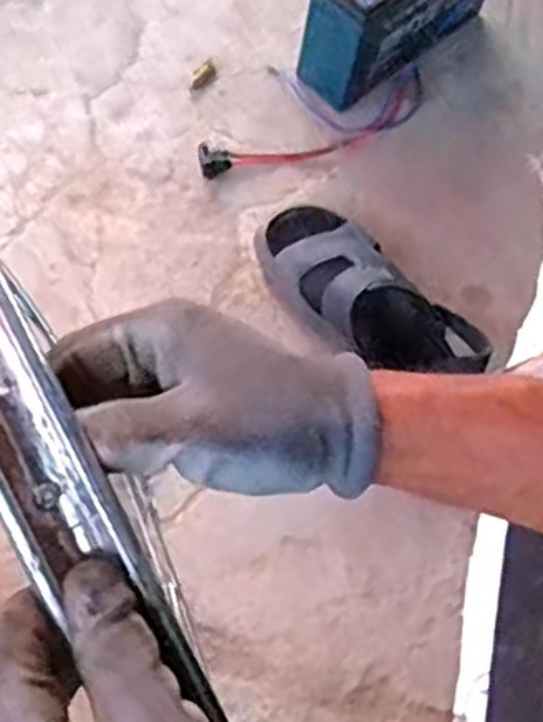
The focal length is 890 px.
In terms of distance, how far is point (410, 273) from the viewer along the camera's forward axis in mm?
909

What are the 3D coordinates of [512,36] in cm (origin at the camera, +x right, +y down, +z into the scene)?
(29.9, -40.3, 107.3)

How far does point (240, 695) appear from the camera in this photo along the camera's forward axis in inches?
30.01

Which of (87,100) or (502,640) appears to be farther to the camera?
(87,100)

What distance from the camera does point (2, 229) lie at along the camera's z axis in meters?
0.909

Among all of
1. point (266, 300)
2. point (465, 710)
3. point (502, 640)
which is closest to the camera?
point (502, 640)

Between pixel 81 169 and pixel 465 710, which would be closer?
pixel 465 710

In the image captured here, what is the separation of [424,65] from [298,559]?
1.965 feet

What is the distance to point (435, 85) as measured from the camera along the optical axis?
104.5 cm

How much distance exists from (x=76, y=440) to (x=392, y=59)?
78.4 cm

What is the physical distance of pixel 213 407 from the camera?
32.7cm

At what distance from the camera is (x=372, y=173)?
96.8 cm

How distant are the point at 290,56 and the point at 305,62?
0.116 feet

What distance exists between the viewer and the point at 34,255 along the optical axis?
900mm

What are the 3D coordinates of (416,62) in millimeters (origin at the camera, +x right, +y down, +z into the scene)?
(173, -357, 1035)

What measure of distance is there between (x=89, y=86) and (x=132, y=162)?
0.113 m

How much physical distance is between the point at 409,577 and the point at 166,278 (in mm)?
371

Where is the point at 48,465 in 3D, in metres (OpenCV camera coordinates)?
(-0.081, 0.037, 0.330)

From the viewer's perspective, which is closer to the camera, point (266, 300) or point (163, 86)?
point (266, 300)

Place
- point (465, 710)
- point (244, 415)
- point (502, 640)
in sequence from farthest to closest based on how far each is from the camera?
point (465, 710)
point (502, 640)
point (244, 415)

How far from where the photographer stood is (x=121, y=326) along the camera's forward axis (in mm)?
345

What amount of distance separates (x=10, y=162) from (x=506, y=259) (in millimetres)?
540

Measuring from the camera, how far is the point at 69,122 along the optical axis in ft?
3.188
